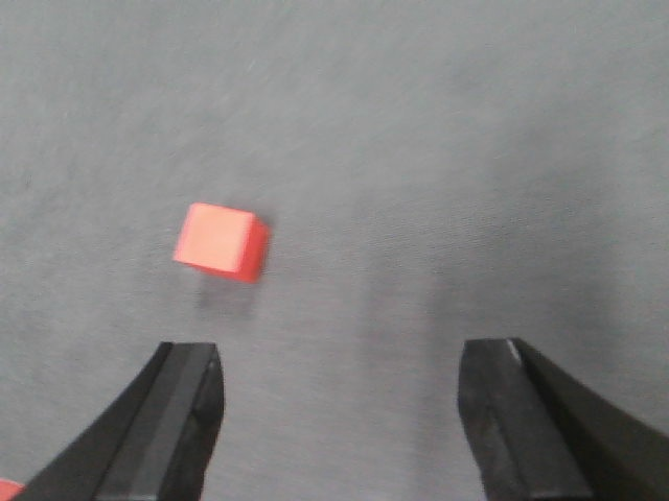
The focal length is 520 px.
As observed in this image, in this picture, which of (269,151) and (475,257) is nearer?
(475,257)

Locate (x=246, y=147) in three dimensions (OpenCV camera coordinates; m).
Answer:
(-0.058, -0.056, 0.340)

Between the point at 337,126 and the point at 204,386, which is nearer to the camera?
the point at 204,386

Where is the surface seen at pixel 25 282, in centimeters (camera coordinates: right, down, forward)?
(-19.8, 3.1, 33.5)

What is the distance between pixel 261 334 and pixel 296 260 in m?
0.048

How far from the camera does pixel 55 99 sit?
14.81 inches

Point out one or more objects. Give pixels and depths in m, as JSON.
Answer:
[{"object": "magnetic block", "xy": [220, 242], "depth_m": 0.283}]

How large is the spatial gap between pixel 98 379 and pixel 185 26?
24.9cm

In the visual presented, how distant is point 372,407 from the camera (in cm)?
27.9

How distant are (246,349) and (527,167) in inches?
7.68

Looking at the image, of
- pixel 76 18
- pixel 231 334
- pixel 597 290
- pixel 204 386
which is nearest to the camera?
pixel 204 386

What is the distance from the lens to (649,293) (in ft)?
0.899

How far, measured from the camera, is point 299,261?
31.0cm

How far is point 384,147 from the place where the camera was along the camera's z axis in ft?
1.064

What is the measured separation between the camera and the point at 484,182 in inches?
12.09

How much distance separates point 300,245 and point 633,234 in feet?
0.609

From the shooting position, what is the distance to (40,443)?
0.302m

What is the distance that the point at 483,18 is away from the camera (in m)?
0.341
